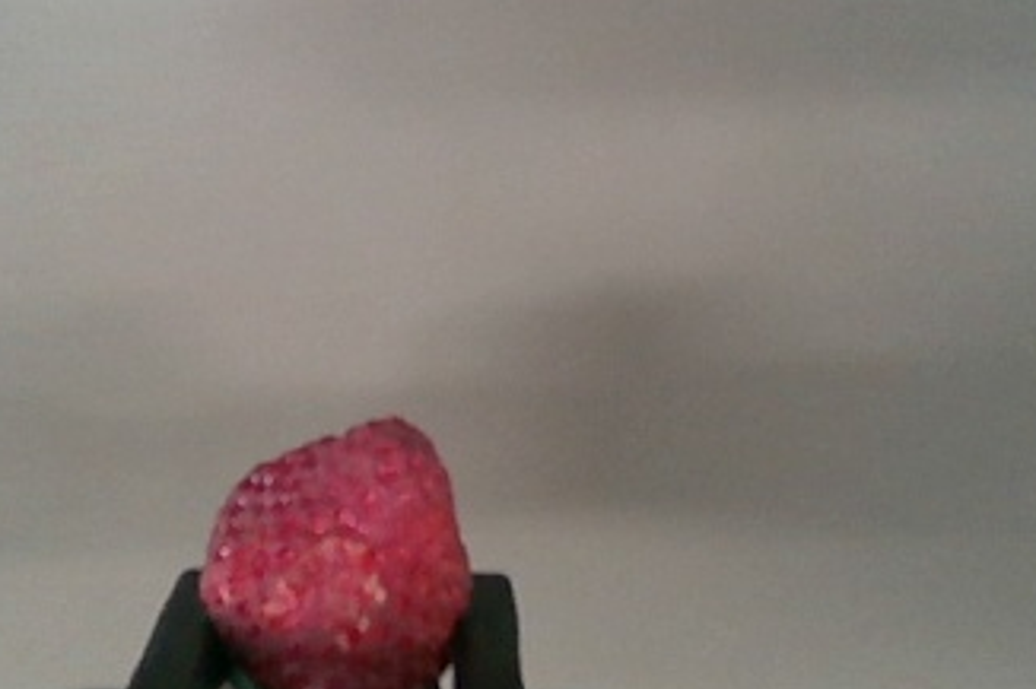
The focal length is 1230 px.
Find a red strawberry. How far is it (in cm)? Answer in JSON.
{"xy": [335, 573], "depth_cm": 14.0}
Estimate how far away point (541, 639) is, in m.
0.247
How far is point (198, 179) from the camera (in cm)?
22.2
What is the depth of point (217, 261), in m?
0.227
